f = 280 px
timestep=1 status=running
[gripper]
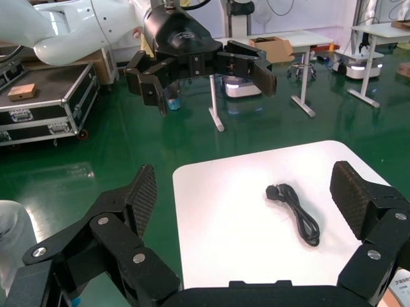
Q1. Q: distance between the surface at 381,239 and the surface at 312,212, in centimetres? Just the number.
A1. 65.8

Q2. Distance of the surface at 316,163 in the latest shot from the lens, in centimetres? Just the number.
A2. 86.1

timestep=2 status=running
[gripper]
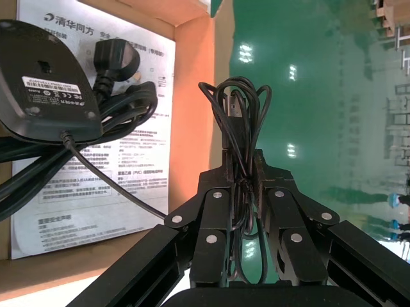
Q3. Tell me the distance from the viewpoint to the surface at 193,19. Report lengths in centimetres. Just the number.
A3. 30.8

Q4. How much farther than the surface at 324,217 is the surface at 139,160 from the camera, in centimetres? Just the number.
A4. 19.8

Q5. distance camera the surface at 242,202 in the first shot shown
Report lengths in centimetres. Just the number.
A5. 74.5

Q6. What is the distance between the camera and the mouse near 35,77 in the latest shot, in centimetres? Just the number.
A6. 18.3

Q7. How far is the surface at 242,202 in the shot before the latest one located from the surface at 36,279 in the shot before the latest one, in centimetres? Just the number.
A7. 68.9

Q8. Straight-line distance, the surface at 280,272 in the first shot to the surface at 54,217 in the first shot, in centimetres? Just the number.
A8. 138.6

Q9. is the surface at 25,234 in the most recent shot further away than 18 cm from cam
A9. Yes.

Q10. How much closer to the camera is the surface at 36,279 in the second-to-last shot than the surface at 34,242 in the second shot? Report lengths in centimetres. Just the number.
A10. 14.9

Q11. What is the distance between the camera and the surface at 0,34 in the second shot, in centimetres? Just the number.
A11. 17.9

